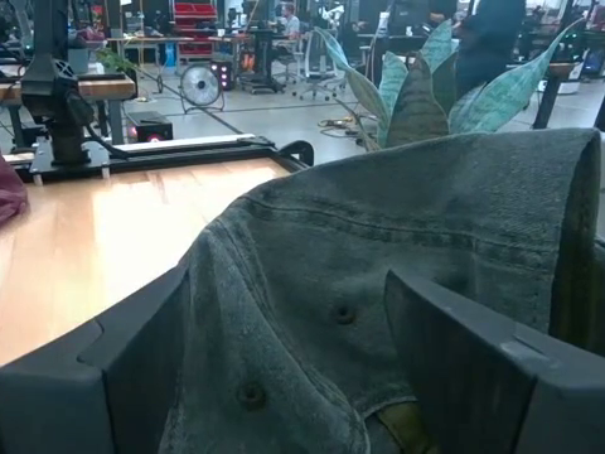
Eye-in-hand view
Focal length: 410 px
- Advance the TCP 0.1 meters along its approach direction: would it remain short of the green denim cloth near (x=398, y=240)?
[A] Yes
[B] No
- [B] No
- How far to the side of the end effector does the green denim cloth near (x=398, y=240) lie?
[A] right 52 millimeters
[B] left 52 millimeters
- [A] right 52 millimeters
